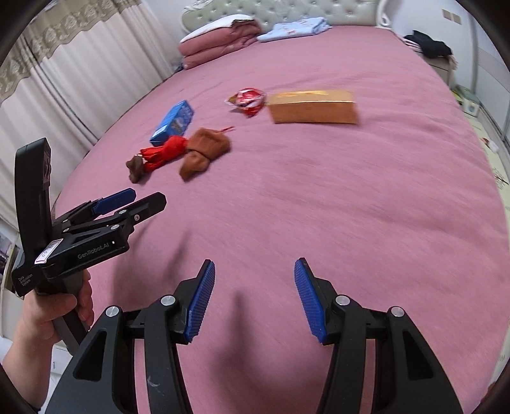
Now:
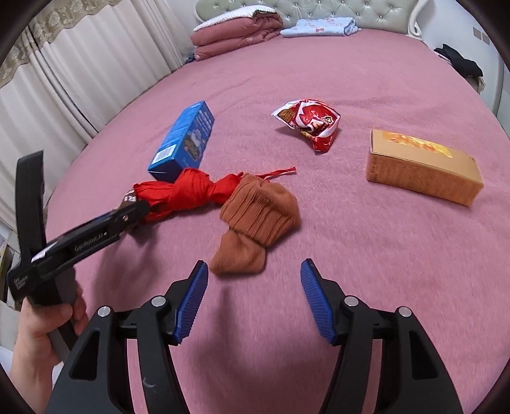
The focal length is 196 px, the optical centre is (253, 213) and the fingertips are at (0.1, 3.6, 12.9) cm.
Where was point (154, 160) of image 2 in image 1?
[153, 135]
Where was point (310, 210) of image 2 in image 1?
[237, 142]
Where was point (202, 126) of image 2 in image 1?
[184, 116]
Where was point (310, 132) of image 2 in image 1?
[244, 106]
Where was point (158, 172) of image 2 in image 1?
[156, 141]
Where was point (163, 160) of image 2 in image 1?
[159, 133]
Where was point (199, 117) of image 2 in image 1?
[181, 110]
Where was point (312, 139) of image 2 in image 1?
[244, 109]
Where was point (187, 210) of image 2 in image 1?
[173, 159]
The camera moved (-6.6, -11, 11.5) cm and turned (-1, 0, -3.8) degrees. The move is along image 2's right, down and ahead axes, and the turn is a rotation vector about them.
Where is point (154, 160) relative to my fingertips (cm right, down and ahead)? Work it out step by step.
Match in image 1: (153, 135)
Lens distortion: too large to triangulate
Estimated depth ≈ 22.2 cm
Right of the camera ≈ -12.9 cm
Down from the camera ≈ -6.9 cm
From the fingertips = (right, down, depth) − fingertips = (-12.9, -6.9, 22.2) − (0.1, 3.6, 12.9) = (-13.0, -10.5, 9.3) cm
Between the fingers? no
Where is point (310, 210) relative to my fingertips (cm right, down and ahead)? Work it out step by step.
Match in image 1: (237, 142)
Lens distortion: too large to triangulate
Estimated depth ≈ 16.2 cm
Right of the camera ≈ 4.9 cm
Down from the camera ≈ -0.3 cm
From the fingertips = (right, down, depth) − fingertips = (4.9, -0.3, 16.2) − (0.1, 3.6, 12.9) = (4.8, -3.9, 3.3) cm
Between the fingers? no
